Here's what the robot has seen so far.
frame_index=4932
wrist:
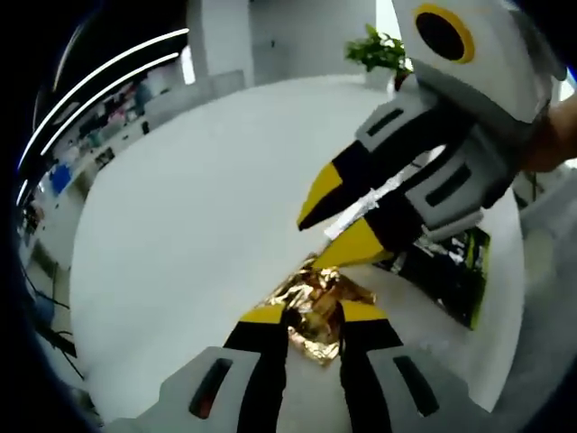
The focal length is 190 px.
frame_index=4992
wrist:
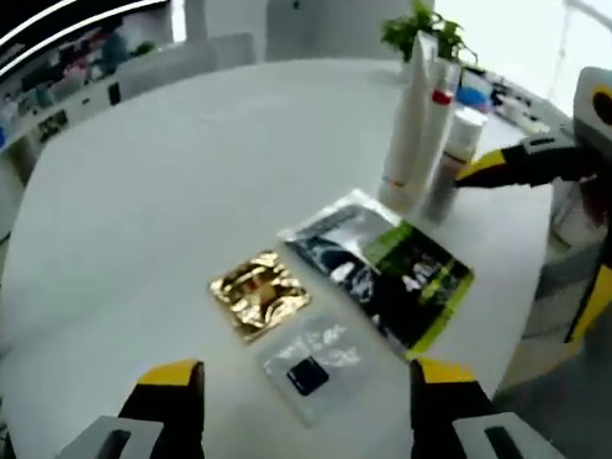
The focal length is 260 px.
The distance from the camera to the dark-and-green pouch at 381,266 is 21.5 centimeters.
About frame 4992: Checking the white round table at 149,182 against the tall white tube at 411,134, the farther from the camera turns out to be the white round table.
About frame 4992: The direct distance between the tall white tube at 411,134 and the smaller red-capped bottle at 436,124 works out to 4.7 centimeters.
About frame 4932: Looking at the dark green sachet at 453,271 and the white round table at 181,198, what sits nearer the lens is the dark green sachet.
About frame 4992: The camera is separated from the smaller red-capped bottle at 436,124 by 23.4 centimeters.
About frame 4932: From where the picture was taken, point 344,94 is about 57.0 centimeters away.
